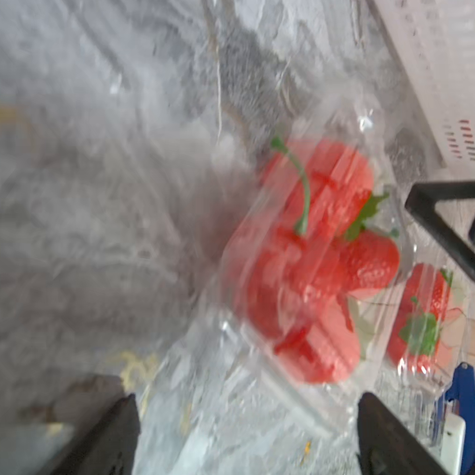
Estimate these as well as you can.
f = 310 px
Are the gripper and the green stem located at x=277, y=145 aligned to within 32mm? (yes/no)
no

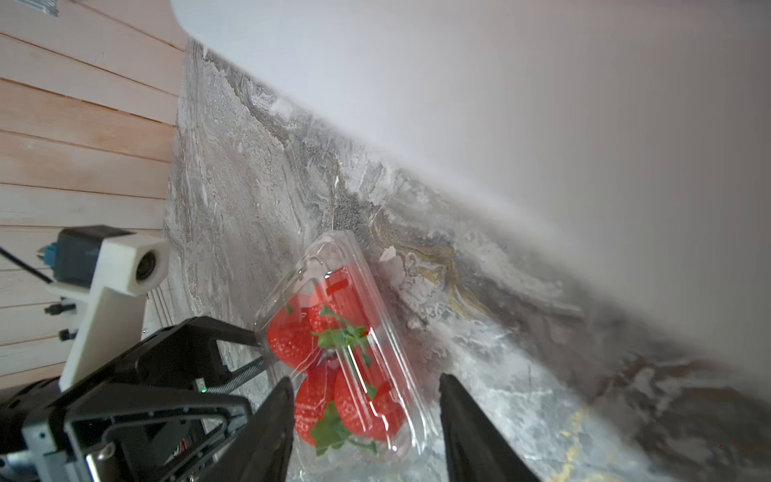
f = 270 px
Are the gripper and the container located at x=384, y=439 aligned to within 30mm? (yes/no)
no

